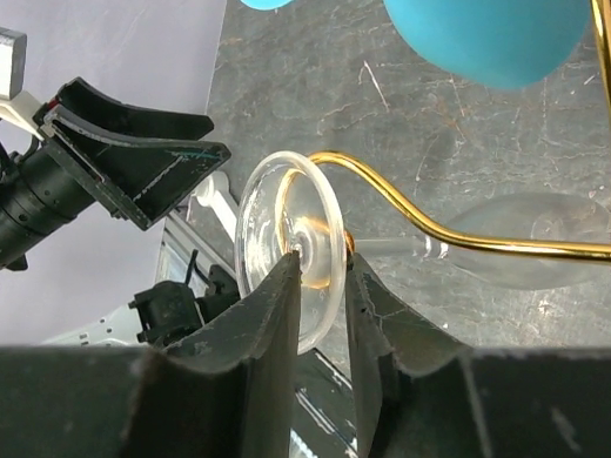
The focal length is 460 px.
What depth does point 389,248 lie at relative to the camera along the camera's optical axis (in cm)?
46.2

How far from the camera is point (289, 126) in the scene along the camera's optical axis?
1.941 ft

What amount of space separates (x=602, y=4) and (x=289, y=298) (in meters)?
0.088

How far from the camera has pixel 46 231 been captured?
0.363 m

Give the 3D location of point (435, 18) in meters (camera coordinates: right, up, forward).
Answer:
(0.057, 0.093, 0.196)

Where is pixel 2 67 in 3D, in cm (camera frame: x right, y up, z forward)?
(-19.3, 10.3, 29.6)

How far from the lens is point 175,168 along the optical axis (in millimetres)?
339

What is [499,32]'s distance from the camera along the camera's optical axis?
0.206 meters

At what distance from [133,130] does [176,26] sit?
1.455 ft

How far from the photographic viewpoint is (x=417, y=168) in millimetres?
433

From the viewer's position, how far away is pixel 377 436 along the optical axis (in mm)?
62

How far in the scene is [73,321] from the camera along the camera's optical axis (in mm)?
868

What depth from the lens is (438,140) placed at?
414 millimetres

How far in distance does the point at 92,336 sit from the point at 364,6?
0.491m

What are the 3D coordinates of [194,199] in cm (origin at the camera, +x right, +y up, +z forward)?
(-19.3, 5.3, 81.0)

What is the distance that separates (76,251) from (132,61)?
343 millimetres

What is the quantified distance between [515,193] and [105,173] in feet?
1.012

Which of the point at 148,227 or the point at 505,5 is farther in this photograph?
the point at 148,227

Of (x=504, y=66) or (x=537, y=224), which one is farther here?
(x=537, y=224)

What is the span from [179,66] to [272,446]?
2.697ft

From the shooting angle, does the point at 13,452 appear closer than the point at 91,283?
Yes

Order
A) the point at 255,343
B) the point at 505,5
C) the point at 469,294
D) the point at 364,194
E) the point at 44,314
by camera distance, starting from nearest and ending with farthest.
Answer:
the point at 255,343
the point at 505,5
the point at 469,294
the point at 364,194
the point at 44,314

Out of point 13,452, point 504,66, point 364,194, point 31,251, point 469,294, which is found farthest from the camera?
point 31,251
